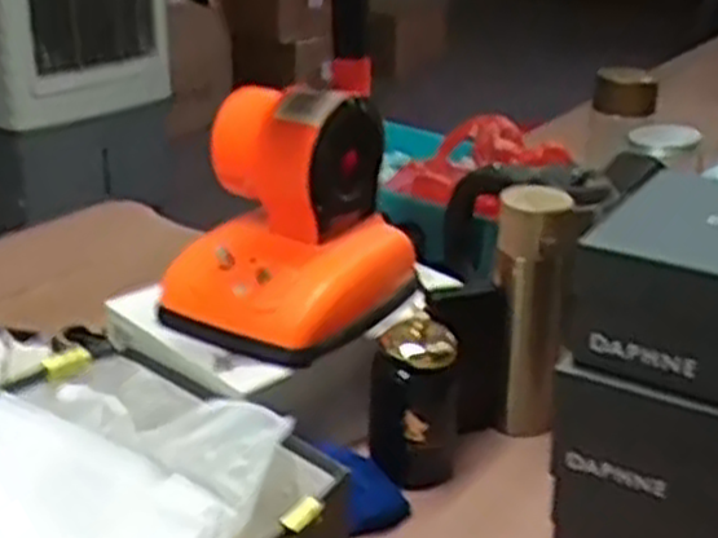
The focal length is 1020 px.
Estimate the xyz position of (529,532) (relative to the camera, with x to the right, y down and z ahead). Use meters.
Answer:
(0.127, 0.196, 0.754)

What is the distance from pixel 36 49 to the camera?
2650 millimetres

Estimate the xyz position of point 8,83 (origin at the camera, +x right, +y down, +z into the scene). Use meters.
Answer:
(-0.903, -0.478, 2.633)

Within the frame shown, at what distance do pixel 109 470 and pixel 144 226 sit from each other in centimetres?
69.5

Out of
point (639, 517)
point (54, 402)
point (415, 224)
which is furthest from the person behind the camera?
point (415, 224)

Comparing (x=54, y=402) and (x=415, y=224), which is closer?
(x=54, y=402)

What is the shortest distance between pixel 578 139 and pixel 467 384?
20.39 inches

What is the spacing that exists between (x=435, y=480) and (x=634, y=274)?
27.2 cm

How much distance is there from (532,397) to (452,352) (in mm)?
133

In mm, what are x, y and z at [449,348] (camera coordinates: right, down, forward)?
(77, 68, 862)

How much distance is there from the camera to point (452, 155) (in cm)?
122.9

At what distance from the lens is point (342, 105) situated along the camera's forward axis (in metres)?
0.900

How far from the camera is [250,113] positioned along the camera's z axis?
922 mm

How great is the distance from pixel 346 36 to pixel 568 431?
0.419 metres

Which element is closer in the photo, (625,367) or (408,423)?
(625,367)

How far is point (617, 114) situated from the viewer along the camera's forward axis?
1.251 metres

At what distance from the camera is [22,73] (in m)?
2.636

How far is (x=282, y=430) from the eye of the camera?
0.811 meters

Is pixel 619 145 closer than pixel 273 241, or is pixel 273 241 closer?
pixel 273 241

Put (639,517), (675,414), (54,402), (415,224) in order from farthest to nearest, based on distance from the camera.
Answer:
(415,224)
(54,402)
(639,517)
(675,414)

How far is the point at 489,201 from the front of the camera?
104.3cm

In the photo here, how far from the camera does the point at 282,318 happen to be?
2.884 ft
